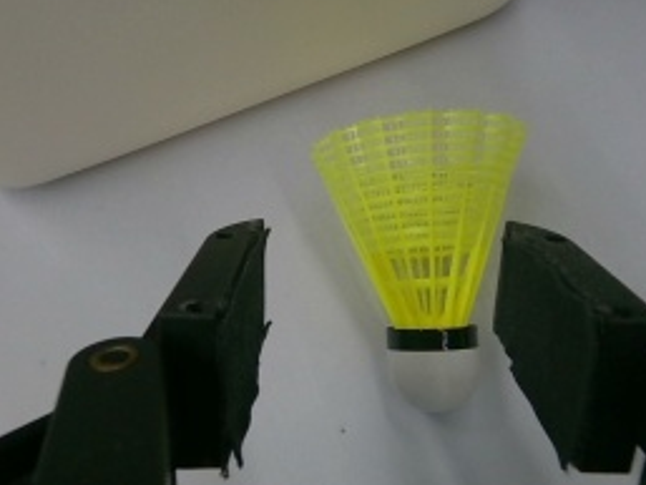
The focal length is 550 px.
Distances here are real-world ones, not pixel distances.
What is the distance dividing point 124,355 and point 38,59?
11.8 centimetres

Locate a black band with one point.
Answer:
(433, 340)

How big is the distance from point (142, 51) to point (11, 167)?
0.231ft

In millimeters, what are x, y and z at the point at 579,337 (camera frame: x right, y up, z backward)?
(35, -13, -75)

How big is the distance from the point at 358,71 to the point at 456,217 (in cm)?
10.1

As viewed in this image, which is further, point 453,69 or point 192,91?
point 453,69

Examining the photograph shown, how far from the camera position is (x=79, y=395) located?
0.203 ft

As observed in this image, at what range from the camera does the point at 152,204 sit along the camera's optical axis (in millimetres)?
209

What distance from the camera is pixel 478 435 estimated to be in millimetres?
166

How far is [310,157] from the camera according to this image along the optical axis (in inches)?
8.25

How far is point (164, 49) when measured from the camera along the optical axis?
6.46 inches

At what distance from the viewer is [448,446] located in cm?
16.6

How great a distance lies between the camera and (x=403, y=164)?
0.474ft

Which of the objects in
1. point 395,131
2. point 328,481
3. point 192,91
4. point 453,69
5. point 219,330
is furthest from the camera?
point 453,69

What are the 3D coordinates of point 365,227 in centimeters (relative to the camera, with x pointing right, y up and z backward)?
(1.2, 0.4, -15.4)

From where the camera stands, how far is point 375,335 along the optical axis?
18.1 cm

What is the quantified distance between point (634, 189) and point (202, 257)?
16.5 cm

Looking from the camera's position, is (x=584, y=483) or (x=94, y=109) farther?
(x=94, y=109)
